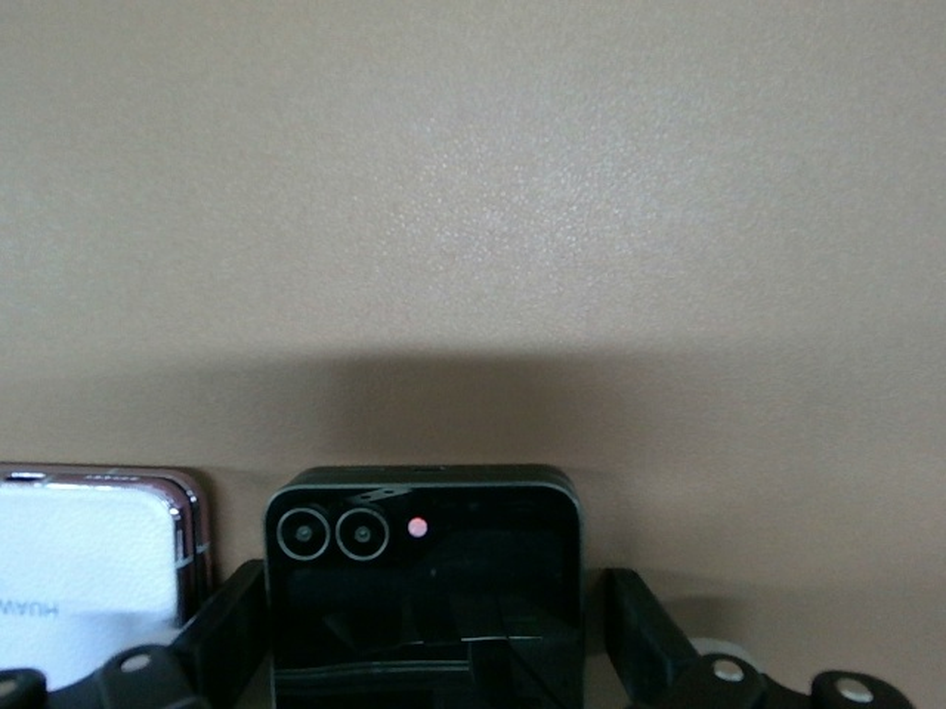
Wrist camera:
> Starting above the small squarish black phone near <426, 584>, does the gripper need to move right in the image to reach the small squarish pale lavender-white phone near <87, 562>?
No
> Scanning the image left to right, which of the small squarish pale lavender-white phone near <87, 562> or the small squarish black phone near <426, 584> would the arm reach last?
The small squarish black phone
